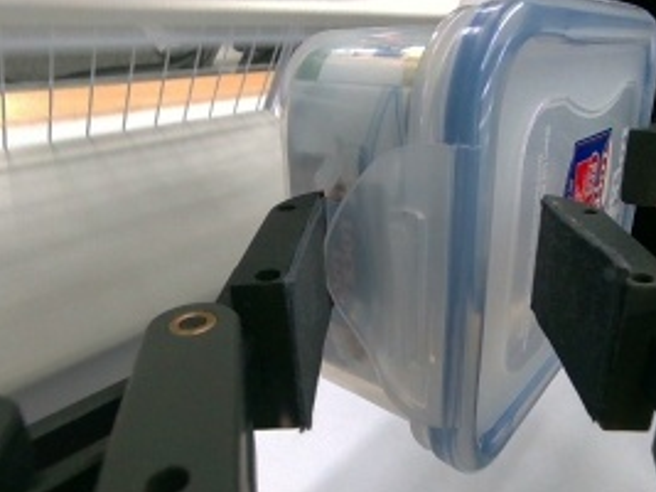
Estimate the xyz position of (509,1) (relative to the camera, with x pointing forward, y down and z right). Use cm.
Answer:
(9.6, -4.6, 3.4)

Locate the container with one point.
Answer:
(517, 178)

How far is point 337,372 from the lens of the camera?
0.144 metres

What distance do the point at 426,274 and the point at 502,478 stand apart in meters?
0.293

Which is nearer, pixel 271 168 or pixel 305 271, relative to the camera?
pixel 305 271

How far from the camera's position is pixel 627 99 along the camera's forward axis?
0.529ft

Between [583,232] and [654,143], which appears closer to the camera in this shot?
[583,232]

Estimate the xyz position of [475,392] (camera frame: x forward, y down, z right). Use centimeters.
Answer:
(11.6, 3.3, 3.3)

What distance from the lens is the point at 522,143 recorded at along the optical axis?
0.113 m

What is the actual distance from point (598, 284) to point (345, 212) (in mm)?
58

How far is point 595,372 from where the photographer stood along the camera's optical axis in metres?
0.082

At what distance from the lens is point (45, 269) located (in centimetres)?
31.6

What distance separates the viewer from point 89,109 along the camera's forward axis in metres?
0.409

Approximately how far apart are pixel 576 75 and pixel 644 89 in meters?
0.061

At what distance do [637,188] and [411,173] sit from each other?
9.1cm

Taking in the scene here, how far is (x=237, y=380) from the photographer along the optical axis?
66mm

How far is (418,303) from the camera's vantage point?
109 mm

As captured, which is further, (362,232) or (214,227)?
(214,227)
